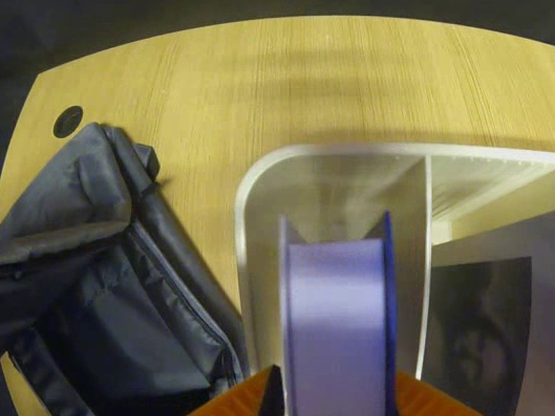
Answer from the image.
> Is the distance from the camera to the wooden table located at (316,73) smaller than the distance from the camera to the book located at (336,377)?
nope
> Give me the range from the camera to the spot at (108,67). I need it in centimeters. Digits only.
43.3
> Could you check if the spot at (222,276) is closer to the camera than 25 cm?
nope
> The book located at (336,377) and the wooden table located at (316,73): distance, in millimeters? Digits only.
379
